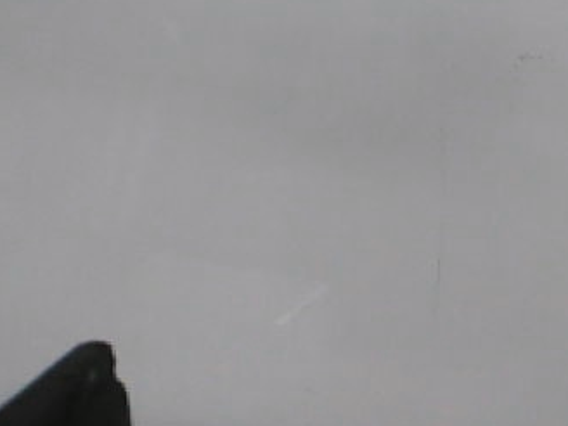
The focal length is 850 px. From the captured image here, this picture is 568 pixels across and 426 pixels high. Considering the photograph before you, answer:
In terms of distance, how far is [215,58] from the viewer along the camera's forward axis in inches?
13.32

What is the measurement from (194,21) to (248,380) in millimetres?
166

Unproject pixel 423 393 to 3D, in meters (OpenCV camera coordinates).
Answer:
(0.062, 0.081, 0.383)

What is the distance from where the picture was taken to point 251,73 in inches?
13.30

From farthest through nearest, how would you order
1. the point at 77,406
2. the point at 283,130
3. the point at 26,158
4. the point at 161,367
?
the point at 161,367, the point at 26,158, the point at 283,130, the point at 77,406

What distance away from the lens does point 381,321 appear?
372 mm

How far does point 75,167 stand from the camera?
37.2 cm

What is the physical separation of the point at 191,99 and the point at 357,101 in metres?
0.068

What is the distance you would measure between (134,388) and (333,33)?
0.644ft

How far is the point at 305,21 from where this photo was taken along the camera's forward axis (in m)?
0.325

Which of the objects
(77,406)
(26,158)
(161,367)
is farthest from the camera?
(161,367)

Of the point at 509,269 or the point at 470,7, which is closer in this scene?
the point at 470,7

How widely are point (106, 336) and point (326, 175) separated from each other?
0.437 feet

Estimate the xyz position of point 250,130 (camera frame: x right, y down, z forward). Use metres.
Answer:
(-0.014, -0.034, 0.348)

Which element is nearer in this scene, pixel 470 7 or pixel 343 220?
pixel 470 7

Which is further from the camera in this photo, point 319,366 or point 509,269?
point 319,366

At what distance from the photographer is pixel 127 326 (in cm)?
40.0

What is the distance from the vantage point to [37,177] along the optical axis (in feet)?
1.238

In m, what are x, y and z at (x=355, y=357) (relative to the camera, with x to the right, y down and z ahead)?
(0.032, 0.064, 0.382)

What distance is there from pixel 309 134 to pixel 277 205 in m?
0.035

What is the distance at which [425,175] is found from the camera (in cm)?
34.1

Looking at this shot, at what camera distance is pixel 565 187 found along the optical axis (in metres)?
0.330

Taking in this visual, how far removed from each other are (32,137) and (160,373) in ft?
0.401
